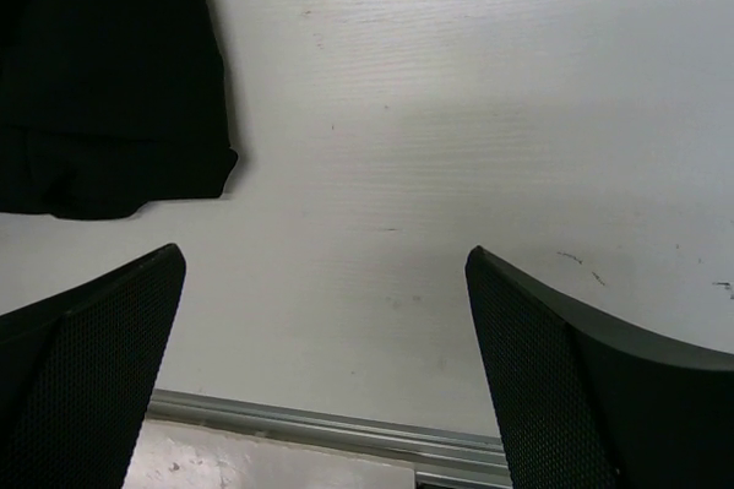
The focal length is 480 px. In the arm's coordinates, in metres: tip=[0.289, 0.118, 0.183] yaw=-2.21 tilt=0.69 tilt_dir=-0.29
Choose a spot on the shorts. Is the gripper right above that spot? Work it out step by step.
Shorts: at (72, 61)
Spot straight below the gripper: (406, 166)
Error right in the image ≈ -0.205 m
Error up in the image ≈ 0.063 m
Image right, in the arm's axes = (cos(yaw), sin(yaw)) = (cos(-2.21), sin(-2.21)) = (-0.597, -0.803)
Image up, in the arm's axes = (-sin(yaw), cos(yaw)) = (0.803, -0.597)
Move = error right * image right + error up * image up = -0.205 * (-0.597, -0.803) + 0.063 * (0.803, -0.597) = (0.173, 0.127) m
Goal = tip + move = (0.289, 0.118) + (0.173, 0.127) = (0.462, 0.245) m
Distance to move = sqrt(0.173^2 + 0.127^2) = 0.215 m
Lined up (within 0.02 m)? 0.215 >= 0.02, so no
